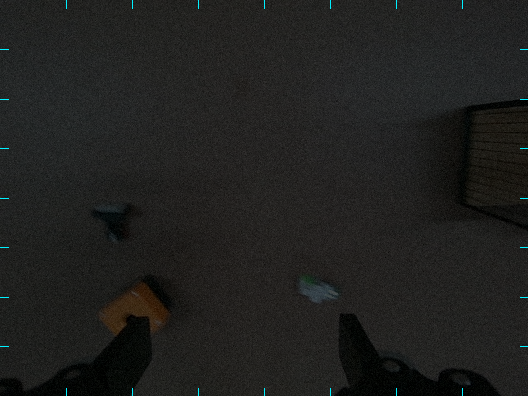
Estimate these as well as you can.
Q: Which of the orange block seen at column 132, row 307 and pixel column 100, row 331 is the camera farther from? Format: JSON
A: {"estimate": "pixel column 100, row 331"}
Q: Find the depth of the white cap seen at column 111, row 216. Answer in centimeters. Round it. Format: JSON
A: {"estimate_cm": 50}
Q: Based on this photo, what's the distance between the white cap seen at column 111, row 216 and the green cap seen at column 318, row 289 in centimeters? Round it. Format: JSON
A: {"estimate_cm": 35}
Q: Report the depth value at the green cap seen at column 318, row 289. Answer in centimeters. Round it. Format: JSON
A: {"estimate_cm": 53}
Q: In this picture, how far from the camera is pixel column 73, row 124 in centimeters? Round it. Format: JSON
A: {"estimate_cm": 50}
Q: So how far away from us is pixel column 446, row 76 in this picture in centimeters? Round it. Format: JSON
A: {"estimate_cm": 48}
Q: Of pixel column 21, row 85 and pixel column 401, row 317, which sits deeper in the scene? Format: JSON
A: {"estimate": "pixel column 401, row 317"}
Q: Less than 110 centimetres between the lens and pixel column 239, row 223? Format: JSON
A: {"estimate": true}
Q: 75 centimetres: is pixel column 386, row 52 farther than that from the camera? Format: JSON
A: {"estimate": false}
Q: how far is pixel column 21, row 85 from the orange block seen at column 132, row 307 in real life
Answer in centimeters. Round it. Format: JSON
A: {"estimate_cm": 38}
